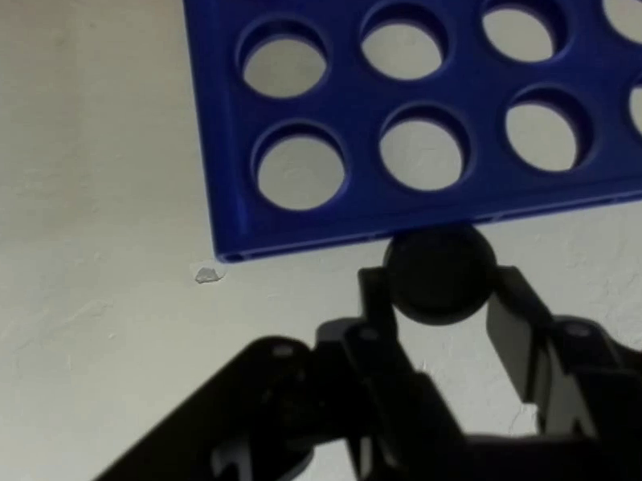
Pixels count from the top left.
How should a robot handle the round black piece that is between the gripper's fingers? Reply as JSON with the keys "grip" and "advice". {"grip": "hold it by its sides", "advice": "Keep a steady, gentle grip and move slowly so it doesn't slip or knock anything nearby."}
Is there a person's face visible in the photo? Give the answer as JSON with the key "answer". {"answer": "no"}
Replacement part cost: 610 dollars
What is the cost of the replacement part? 610 dollars
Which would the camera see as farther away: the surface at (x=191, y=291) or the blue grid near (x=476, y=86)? The surface at (x=191, y=291)
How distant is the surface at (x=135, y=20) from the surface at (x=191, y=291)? 168 millimeters
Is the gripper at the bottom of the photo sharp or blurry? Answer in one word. Blurry
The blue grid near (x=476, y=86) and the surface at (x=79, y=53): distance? 275 millimeters
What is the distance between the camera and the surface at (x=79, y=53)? 351 millimeters
